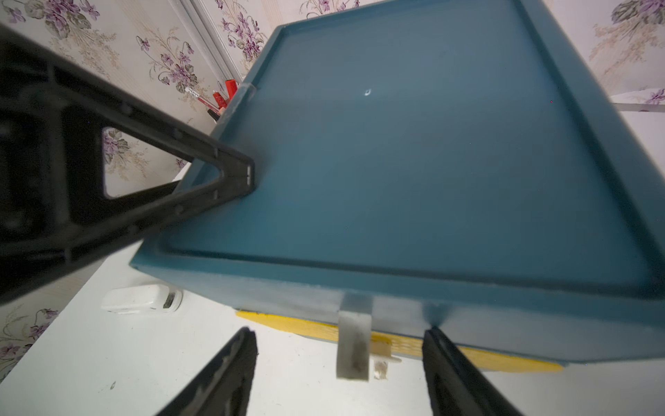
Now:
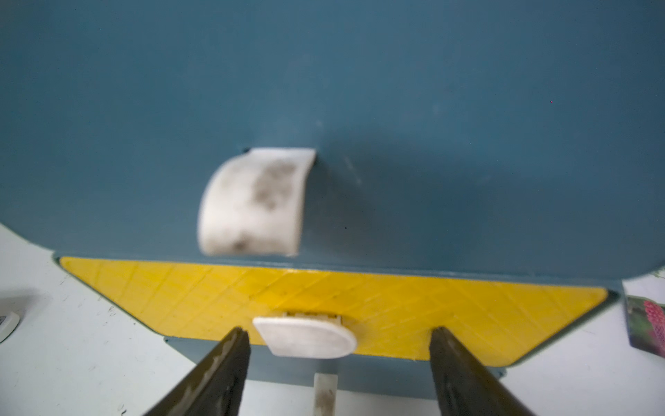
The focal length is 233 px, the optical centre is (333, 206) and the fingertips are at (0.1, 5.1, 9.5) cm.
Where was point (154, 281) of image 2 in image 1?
[282, 320]
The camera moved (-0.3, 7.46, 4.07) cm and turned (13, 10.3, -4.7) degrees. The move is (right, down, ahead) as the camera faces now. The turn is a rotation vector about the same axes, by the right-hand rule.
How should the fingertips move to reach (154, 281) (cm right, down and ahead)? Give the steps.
Same point in image 1: (282, 320)
Lens distortion: small, but non-square pixels can throw off triangulation
Depth by eye ~ 8.8 cm
Right of the camera ~ -6.8 cm
Down from the camera ~ 2.6 cm
Offset = (right, down, depth) - fingertips = (-6.8, 2.6, 8.8) - (0.1, 5.1, 9.5) = (-6.9, -2.5, -0.7) cm
Would the fingertips close on that exact spot? no
